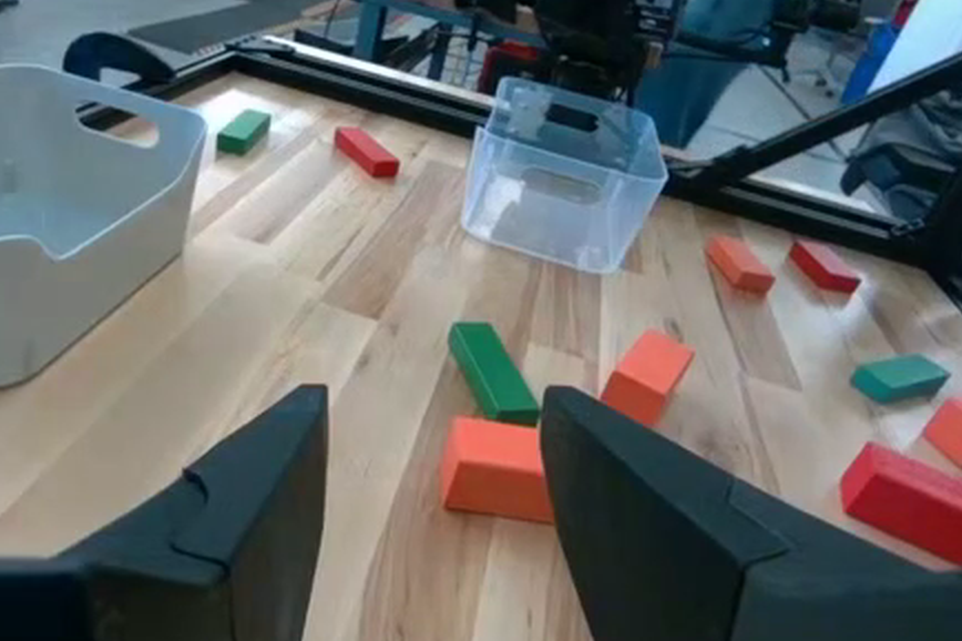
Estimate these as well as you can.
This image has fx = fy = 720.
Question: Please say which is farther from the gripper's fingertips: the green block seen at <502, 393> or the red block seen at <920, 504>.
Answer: red block

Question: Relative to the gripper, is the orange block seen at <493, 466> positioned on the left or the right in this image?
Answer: right

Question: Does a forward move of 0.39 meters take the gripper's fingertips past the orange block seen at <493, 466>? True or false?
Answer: True

